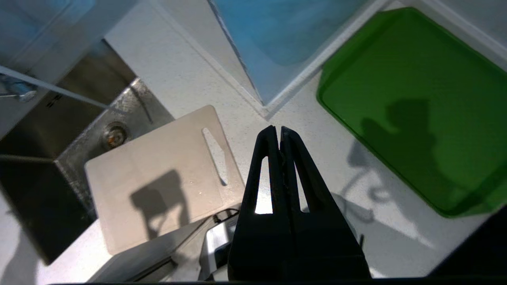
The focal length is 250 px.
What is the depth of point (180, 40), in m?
0.73
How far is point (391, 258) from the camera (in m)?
0.51
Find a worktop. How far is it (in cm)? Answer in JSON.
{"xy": [174, 71], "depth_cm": 71.8}
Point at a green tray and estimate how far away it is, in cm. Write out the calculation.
Position in the image: (416, 103)
Edges: (386, 165), (486, 57)
Size in pixels = √((486 − 386)² + (165 − 57)²) = 147 px
Actual size ≈ 30.8 cm
Distance = focal length × actual size ÷ size in pixels = 250 × 30.8 ÷ 147 = 52.4 cm
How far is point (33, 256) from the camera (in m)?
0.65
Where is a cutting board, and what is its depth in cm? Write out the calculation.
Position in the image: (158, 177)
Edges: (95, 207), (231, 151)
Size in pixels = √((231 − 95)² + (207 − 151)²) = 147 px
Actual size ≈ 38.9 cm
Distance = focal length × actual size ÷ size in pixels = 250 × 38.9 ÷ 147 = 66.2 cm
